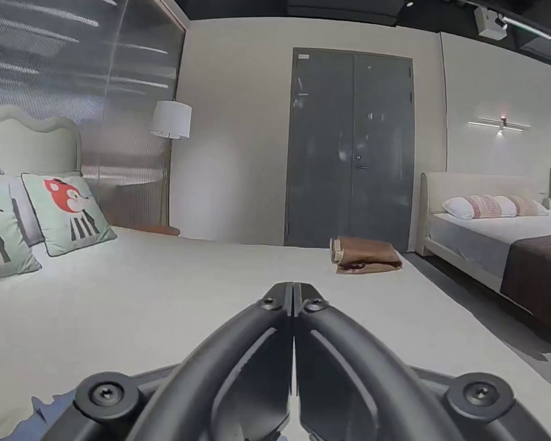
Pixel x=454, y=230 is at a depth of 6.8 feet.
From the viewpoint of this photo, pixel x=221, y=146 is 9.5 feet away.
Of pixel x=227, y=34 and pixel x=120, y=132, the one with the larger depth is pixel x=227, y=34.
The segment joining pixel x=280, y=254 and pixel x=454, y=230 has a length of 5.9 feet.
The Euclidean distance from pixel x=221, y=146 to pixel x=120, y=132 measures 3.8 feet.
